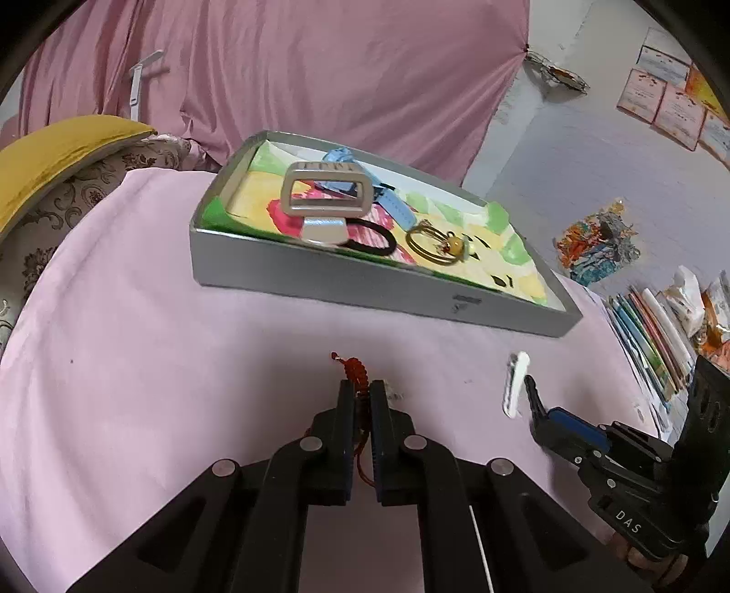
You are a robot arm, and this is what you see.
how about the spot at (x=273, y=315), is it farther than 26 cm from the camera no
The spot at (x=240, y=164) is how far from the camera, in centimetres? Close to 20.5 cm.
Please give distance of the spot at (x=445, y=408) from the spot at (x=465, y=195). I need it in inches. That's roughly 13.6 in.
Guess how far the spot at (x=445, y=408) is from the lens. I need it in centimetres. Its depth is about 14.6 cm.
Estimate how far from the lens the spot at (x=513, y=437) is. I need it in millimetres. 148 mm, roughly.
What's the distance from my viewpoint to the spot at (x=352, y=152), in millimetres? The spot at (x=352, y=152) sits about 309 mm away.
